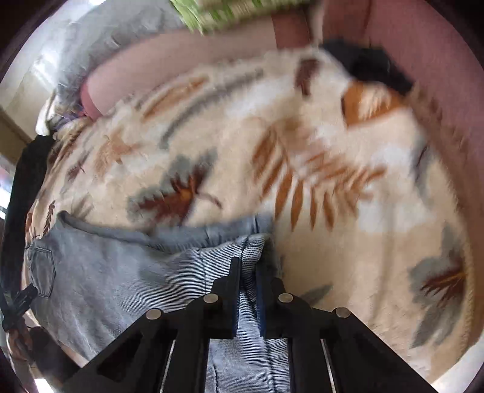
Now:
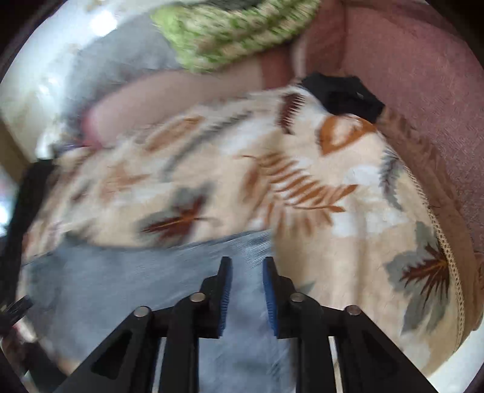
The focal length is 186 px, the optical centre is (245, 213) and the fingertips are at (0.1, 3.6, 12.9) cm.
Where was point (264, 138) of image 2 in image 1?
[279, 101]
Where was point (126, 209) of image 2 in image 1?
[122, 182]
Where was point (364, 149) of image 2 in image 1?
[394, 126]
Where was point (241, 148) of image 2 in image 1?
[252, 112]
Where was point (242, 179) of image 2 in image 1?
[253, 149]
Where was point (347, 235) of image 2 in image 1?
[373, 230]
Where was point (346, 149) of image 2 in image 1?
[374, 124]
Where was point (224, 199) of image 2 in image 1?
[230, 172]
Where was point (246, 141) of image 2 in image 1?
[258, 104]
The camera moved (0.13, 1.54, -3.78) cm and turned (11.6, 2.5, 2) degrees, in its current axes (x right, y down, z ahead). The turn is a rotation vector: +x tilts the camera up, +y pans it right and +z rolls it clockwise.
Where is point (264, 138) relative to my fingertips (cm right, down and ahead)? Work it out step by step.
In image 1: (279, 101)
Lens distortion: too large to triangulate
Depth by eye ≈ 27.7 cm
Right of the camera ≈ 3.1 cm
Down from the camera ≈ -11.9 cm
From the fingertips = (right, down, depth) - fingertips = (3.1, -11.9, 27.7) - (0.1, 3.6, 12.9) = (3.0, -15.5, 14.8) cm
Between the fingers? no
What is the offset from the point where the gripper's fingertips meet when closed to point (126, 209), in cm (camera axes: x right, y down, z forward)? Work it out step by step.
In image 1: (122, 182)
Lens distortion: too large to triangulate
Depth by eye ≈ 26.9 cm
Right of the camera ≈ -20.1 cm
Down from the camera ≈ -0.7 cm
From the fingertips = (right, down, depth) - fingertips = (-20.1, -0.7, 26.9) - (0.1, 3.6, 12.9) = (-20.2, -4.3, 14.0) cm
Between the fingers? no
